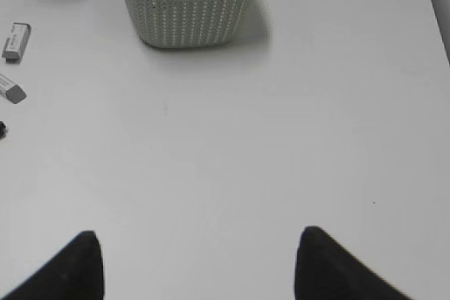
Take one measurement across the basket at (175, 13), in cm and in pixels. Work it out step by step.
True size ~ 12.7 cm
Edge pixels: (129, 13), (246, 13)
Size in pixels = 246 - 129 = 117 px
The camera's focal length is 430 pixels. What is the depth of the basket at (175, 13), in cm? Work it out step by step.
Depth = focal length * true size / size in pixels = 430 * 12.7 / 117 = 46.7 cm
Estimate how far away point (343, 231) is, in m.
0.379
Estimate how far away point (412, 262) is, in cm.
36.9
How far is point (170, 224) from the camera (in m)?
0.367
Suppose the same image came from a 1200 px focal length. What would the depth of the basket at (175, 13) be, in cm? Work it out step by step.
Depth = focal length * true size / size in pixels = 1200 * 12.7 / 117 = 130.3 cm
